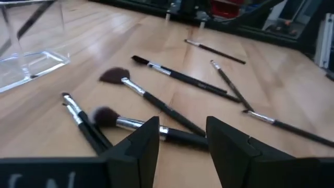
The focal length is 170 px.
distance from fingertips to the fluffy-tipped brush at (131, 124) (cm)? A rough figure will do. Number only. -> 6
